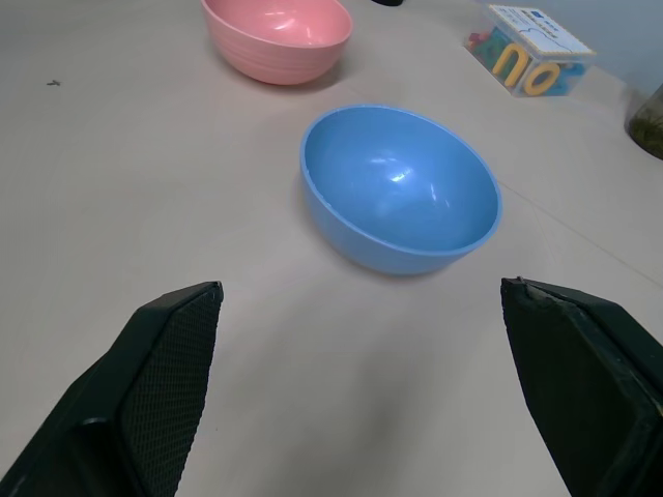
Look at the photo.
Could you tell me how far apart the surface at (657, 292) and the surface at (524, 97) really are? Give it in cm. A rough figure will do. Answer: 27 centimetres.
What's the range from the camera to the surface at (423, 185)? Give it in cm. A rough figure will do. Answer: 32 centimetres.
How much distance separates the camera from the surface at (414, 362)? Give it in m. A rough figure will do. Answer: 0.23 metres.
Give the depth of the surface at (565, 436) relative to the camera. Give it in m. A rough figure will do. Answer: 0.07 metres.
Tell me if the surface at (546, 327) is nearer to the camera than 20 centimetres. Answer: Yes.
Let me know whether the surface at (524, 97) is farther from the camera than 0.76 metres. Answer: No.
